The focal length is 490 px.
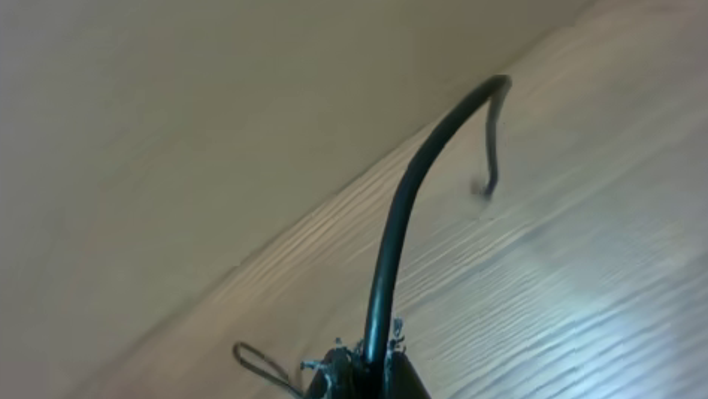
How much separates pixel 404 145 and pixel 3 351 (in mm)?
550

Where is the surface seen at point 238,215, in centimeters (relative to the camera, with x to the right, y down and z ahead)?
(-13.0, 1.9, 55.8)

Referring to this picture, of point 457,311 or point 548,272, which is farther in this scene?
point 457,311

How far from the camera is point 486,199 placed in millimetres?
470

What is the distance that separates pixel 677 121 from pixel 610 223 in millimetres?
104

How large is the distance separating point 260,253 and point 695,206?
18.22 inches

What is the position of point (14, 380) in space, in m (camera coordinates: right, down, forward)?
(-0.452, 0.241, 0.667)

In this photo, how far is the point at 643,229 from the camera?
1.261ft

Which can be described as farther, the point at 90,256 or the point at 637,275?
the point at 90,256

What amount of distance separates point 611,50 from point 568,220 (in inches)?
6.85

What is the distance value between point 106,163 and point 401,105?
28.8cm

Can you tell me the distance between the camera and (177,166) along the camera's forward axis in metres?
0.479

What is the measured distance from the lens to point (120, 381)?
2.234 feet

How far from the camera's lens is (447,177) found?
50.3 cm

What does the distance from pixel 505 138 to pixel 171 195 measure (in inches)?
13.60

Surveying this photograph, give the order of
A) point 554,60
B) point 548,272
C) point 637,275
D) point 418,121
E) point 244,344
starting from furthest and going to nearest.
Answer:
point 244,344 > point 418,121 > point 554,60 > point 548,272 > point 637,275

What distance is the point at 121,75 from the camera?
39.5 cm

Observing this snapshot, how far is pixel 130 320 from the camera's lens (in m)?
0.647

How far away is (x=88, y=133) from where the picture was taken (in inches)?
16.77

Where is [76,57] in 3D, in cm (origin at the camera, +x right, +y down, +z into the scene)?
(-20.9, -10.7, 37.5)

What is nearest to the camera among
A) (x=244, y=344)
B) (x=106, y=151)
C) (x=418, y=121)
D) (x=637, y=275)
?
(x=637, y=275)

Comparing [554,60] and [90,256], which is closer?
[554,60]

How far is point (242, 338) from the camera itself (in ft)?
1.916
